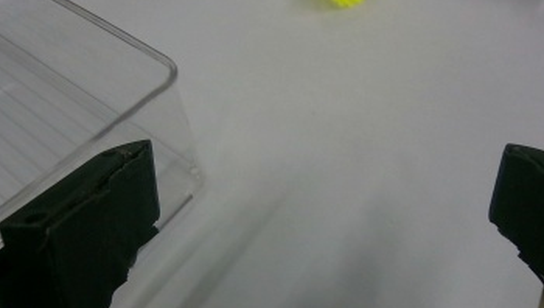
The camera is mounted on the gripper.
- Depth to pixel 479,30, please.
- Roughly 26.6 centimetres.
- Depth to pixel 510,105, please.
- Roughly 22.2 centimetres.
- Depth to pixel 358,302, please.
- Roughly 15.5 centimetres.
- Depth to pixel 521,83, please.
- Roughly 23.3 centimetres.
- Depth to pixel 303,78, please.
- Roughly 23.3 centimetres.
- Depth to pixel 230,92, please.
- Roughly 22.5 centimetres.
